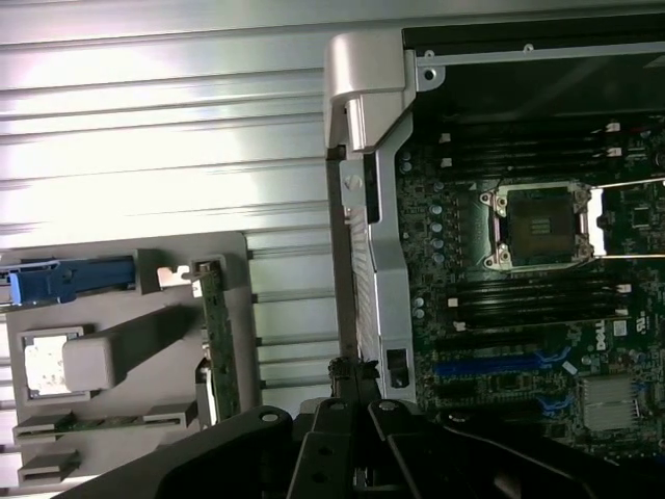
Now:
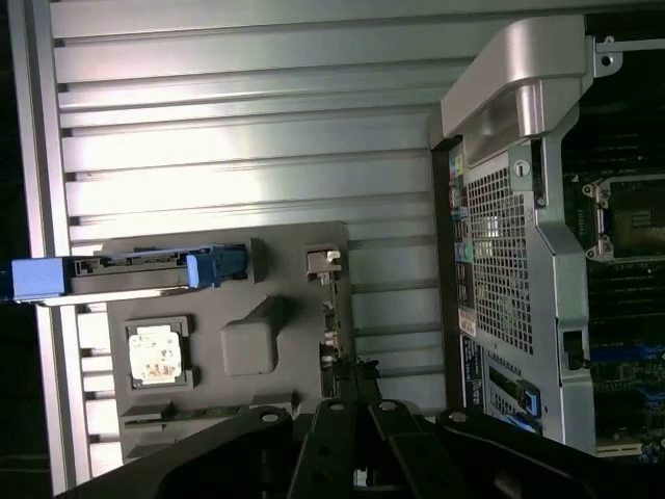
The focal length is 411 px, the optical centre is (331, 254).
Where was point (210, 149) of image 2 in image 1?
[109, 159]
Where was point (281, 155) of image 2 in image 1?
[179, 165]
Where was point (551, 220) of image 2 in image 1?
[385, 236]
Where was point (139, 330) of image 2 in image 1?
[36, 340]
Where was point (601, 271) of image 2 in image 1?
[499, 280]
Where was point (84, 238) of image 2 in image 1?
out of view
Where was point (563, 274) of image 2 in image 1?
[385, 292]
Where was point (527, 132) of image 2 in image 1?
[355, 146]
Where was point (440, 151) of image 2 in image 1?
[332, 160]
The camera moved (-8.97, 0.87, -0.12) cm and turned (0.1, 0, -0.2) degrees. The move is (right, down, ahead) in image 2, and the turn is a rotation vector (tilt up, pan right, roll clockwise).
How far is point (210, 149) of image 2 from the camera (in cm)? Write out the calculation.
In image 1: (109, 159)
Lens distortion: small
Without the rotation = (109, 159) rotated by (-0.1, 0, 0.2) degrees = (109, 159)
Parallax in x = 109 − 210 = -101 px
Pixels from centre = 109 − 331 = -222 px
Depth = (focal length × move right − pixels from centre × move ahead) ÷ parallax = (411 × (-8.97) − (-222) × (-0.12)) ÷ (-101) = (-3686.67 − 26.64) ÷ (-101) = -3713.31 ÷ (-101) = 36.8 cm
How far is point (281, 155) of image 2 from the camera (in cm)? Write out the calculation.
In image 1: (179, 165)
Lens distortion: small
Without the rotation = (179, 165) rotated by (-0.1, 0, 0.2) degrees = (179, 165)
Parallax in x = 179 − 281 = -102 px
Pixels from centre = 179 − 331 = -152 px
Depth = (focal length × move right − pixels from centre × move ahead) ÷ parallax = (411 × (-8.97) − (-152) × (-0.12)) ÷ (-102) = (-3686.67 − 18.24) ÷ (-102) = -3704.91 ÷ (-102) = 36.3 cm
